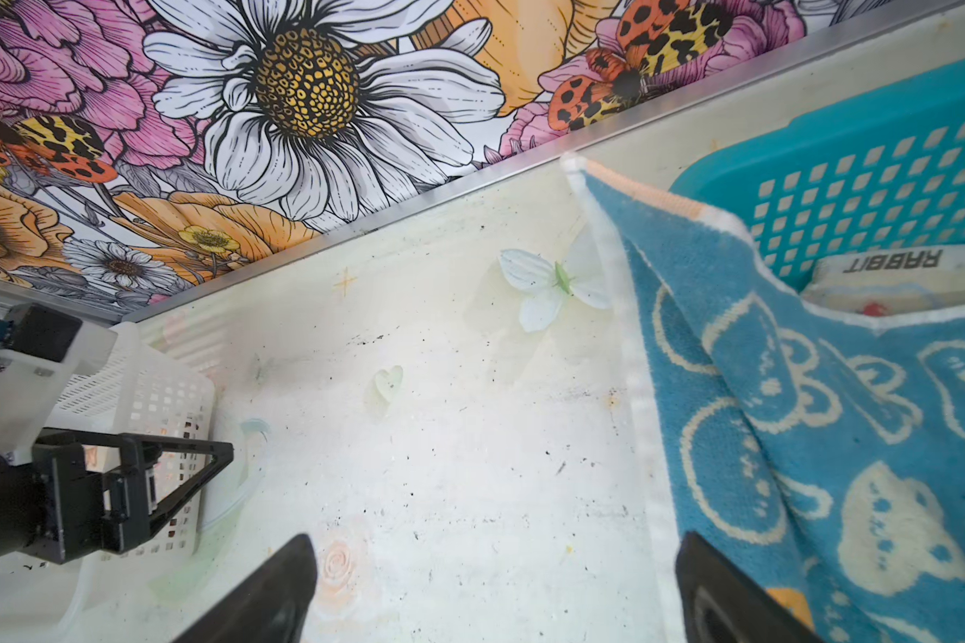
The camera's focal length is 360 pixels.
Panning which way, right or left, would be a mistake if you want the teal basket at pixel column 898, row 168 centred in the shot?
Left.
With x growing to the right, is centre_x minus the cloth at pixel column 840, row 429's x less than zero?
Yes.
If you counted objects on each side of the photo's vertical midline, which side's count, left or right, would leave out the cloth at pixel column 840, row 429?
Left.
